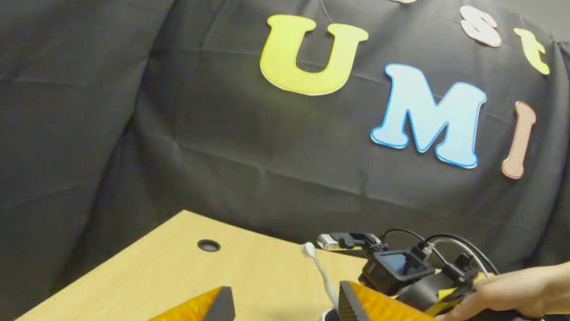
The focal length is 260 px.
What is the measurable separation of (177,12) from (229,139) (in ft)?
2.46

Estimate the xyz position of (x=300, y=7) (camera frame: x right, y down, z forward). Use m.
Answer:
(0.062, -0.717, 0.857)

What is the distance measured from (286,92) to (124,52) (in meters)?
0.69

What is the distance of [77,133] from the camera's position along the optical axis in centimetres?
66.8

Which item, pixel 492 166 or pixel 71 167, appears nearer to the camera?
pixel 71 167

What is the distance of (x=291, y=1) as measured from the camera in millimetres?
861

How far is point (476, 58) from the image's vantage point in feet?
2.55

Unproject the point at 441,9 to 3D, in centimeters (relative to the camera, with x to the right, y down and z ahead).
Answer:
(72.0, -81.0, 79.3)

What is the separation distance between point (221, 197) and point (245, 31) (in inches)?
29.07

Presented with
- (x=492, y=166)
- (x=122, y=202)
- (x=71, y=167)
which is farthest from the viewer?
(x=122, y=202)

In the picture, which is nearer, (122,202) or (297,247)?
(297,247)

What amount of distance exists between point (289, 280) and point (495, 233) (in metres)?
0.96

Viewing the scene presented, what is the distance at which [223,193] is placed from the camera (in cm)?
88.8

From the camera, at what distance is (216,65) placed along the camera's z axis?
87.6cm

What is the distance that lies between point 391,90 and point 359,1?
488 millimetres

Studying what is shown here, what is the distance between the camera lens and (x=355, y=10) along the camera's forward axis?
32.96 inches

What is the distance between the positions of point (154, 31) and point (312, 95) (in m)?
0.79

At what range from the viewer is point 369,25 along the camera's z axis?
832mm

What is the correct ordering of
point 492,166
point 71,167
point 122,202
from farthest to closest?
1. point 122,202
2. point 492,166
3. point 71,167

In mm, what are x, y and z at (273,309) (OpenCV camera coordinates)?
(-23, 331, 414)

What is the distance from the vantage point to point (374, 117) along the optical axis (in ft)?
2.75

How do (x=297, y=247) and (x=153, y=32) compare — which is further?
(x=153, y=32)

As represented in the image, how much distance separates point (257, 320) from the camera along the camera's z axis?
0.37 metres
